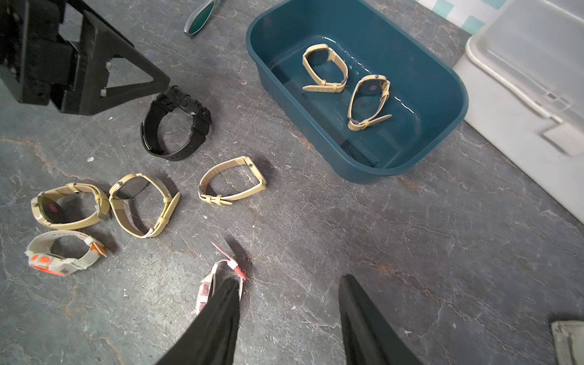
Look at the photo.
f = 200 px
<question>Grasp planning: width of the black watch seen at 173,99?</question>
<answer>77 mm</answer>
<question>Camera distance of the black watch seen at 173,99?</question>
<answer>240 mm</answer>
